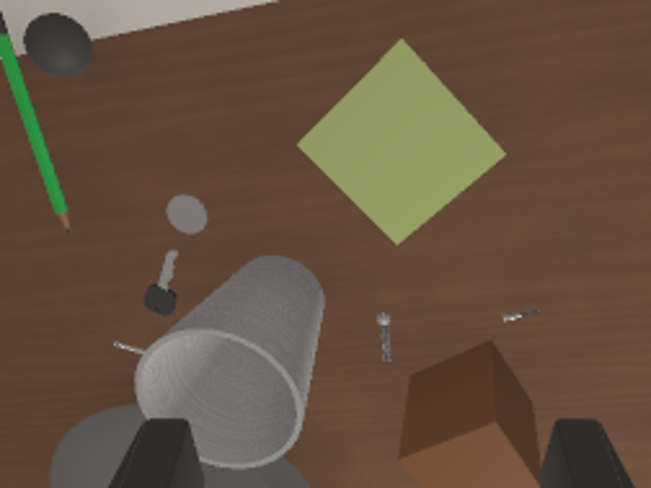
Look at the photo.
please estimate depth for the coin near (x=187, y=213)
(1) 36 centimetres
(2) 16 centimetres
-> 1
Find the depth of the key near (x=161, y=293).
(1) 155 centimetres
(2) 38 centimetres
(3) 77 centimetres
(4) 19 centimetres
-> 2
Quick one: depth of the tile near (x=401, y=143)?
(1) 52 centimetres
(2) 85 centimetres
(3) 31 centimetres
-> 3
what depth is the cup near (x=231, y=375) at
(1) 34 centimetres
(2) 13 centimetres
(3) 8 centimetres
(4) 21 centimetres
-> 1
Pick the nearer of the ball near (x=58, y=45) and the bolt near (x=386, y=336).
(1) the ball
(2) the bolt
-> 1
